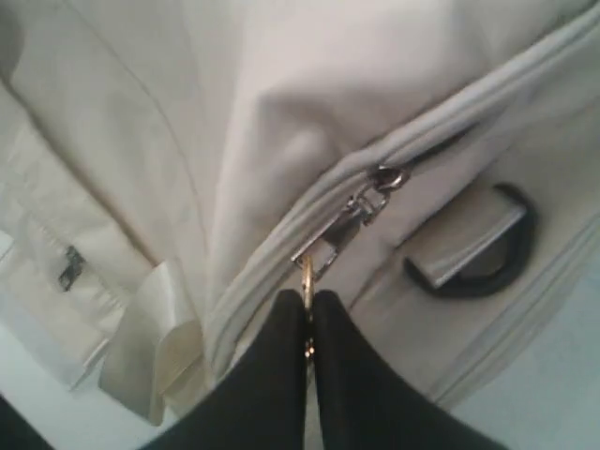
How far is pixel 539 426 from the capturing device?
31.9 cm

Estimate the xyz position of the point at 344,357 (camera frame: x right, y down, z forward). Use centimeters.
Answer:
(0.8, 2.8, 8.4)

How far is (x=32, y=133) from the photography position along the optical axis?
0.960 feet

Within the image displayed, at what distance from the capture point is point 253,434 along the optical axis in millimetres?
62

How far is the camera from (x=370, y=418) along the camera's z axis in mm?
65

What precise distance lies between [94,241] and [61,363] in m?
0.13

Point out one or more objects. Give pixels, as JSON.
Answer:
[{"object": "brass ring", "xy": [307, 277]}, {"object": "zipper slider", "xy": [361, 211]}]

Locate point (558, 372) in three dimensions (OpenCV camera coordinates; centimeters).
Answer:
(17.8, 11.5, 32.1)

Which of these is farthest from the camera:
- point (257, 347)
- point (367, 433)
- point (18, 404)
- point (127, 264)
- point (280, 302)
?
point (18, 404)

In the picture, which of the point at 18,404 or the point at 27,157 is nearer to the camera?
the point at 27,157

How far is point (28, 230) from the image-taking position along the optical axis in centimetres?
30.9

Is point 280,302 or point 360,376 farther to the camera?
point 280,302

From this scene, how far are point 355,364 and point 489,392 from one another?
285 mm

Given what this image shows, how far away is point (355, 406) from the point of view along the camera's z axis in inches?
2.71

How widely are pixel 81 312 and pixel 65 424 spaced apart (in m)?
0.10

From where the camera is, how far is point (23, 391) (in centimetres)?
35.4

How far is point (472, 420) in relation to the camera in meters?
0.32
